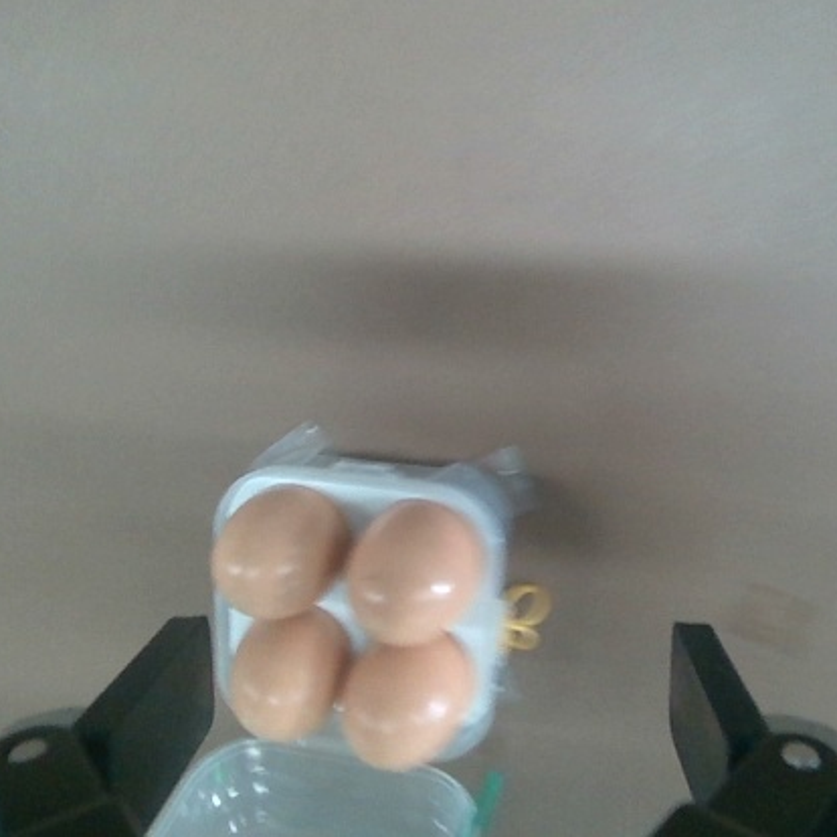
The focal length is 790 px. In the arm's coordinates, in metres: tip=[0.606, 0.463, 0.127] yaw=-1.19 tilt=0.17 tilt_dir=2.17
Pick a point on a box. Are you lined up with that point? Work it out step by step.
Box: at (247, 496)
Spot straight below the gripper: (524, 461)
Offset right in the picture ≈ -0.093 m
Offset up in the picture ≈ -0.006 m
Picture right, in the arm's axes = (cos(yaw), sin(yaw)) = (cos(-1.19), sin(-1.19)) = (0.372, -0.928)
Picture up, in the arm's axes = (-sin(yaw), cos(yaw)) = (0.928, 0.372)
Move = offset right * picture right + offset up * picture up = -0.093 * (0.372, -0.928) + (-0.006) * (0.928, 0.372) = (-0.040, 0.084) m
Goal = tip + move = (0.606, 0.463) + (-0.040, 0.084) = (0.566, 0.547) m
Distance to move = sqrt((-0.040)^2 + 0.084^2) = 0.093 m
Lined up (within 0.02 m)? 0.093 >= 0.02, so no
